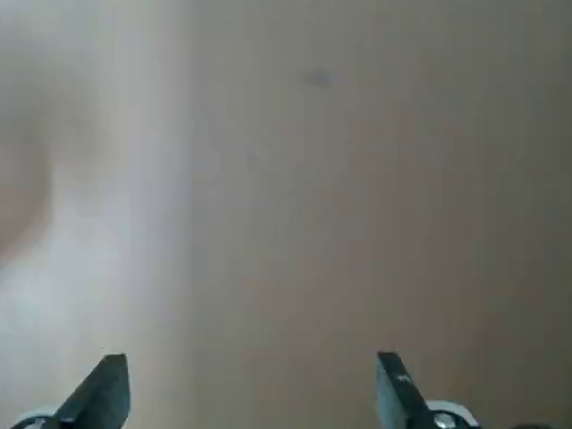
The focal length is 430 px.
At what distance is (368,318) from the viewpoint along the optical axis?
26.27 inches

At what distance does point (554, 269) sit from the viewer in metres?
0.669

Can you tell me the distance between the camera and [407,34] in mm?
593

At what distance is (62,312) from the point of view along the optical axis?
2.100 ft

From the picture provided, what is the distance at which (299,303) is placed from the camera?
2.156 ft

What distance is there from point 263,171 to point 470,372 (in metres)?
0.463

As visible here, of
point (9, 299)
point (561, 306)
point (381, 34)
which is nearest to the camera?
point (381, 34)

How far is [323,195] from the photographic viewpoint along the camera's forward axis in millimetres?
628

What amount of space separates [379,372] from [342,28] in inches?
21.49

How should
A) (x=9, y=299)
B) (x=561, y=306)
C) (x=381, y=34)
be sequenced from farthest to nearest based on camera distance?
1. (x=561, y=306)
2. (x=9, y=299)
3. (x=381, y=34)

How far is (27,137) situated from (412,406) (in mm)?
645

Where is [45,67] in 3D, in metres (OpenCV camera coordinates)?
(-0.331, -0.202, 0.576)

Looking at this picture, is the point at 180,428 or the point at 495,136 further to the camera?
the point at 180,428

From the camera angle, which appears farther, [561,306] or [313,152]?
[561,306]

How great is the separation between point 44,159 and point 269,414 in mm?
518

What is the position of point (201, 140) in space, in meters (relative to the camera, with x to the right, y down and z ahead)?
(-0.121, -0.105, 0.605)

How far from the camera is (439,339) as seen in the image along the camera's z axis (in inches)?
26.77

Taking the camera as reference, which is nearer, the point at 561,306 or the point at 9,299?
the point at 9,299

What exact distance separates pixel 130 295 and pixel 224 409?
238mm

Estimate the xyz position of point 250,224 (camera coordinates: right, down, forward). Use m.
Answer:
(-0.052, 0.014, 0.630)

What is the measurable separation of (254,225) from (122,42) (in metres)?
0.313

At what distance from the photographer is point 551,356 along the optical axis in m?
0.696

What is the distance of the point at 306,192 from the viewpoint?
0.626 meters
